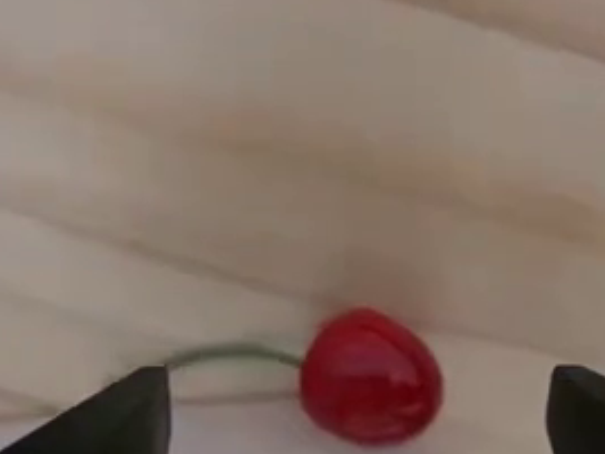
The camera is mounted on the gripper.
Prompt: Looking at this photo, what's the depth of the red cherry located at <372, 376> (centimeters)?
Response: 13 cm

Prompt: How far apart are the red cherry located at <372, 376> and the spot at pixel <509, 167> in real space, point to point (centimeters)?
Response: 4 cm

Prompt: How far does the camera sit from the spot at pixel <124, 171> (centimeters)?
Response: 14 cm

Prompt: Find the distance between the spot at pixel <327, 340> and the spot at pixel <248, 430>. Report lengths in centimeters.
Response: 3 cm

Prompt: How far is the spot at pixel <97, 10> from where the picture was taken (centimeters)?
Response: 13 cm

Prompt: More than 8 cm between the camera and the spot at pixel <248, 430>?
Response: yes

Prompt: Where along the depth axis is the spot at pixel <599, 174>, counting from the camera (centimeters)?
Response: 13 cm

